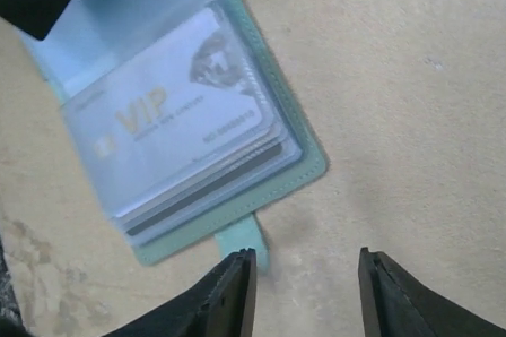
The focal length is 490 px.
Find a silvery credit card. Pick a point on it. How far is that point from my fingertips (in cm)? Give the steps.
Where the fingertips would meet: at (306, 272), depth ≈ 14.6 cm
Silvery credit card: at (160, 120), depth ≈ 20.7 cm
Forward = object depth - fingertip depth = 20.7 - 14.6 = 6.1 cm
Right of the fingertips ≈ -6.3 cm
Down from the fingertips ≈ -4.9 cm
Distance = sqrt(forward^2 + right^2 + down^2) = sqrt(6.1^2 + (-6.3)^2 + (-4.9)^2) = 10.0 cm
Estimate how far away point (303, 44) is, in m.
0.20
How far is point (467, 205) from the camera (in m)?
0.19
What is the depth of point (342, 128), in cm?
20.2
